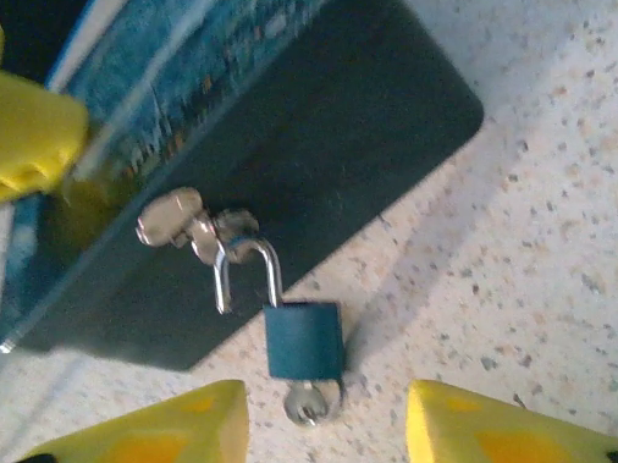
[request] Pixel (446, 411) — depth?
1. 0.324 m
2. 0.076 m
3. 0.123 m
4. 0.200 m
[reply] 2
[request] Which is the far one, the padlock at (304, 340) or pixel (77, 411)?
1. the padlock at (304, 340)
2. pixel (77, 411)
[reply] 2
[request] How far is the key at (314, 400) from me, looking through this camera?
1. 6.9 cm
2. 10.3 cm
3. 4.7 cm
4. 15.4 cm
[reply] 4
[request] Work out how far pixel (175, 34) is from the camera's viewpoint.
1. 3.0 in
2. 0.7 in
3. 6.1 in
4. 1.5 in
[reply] 3
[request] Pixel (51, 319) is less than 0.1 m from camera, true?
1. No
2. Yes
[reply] 1
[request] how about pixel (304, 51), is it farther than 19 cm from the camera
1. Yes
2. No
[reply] 2
